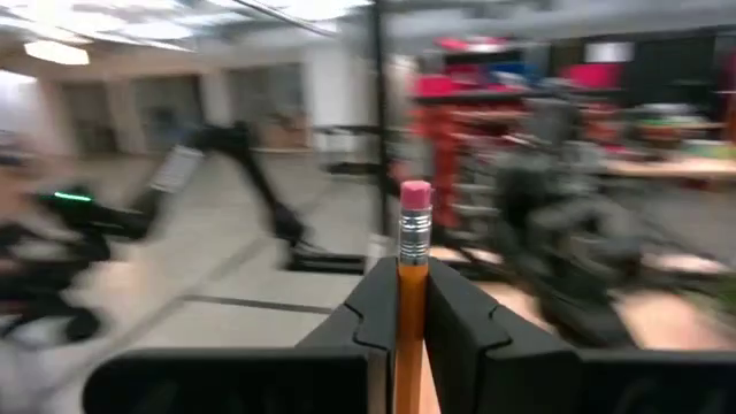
Of the two, the spot at x=291, y=300 and the orange pencil @ x=411, y=301, which one is farther back?
Options: the orange pencil @ x=411, y=301 | the spot at x=291, y=300
=> the spot at x=291, y=300
The spot at x=254, y=41: less than 3 metres from camera?
Options: Yes | No
=> No
Give an estimate of the distance between the spot at x=266, y=98 and the pink eraser @ x=414, y=194.
Options: 25.59 metres | 15.38 metres | 5.56 metres | 9.24 metres
=> 5.56 metres
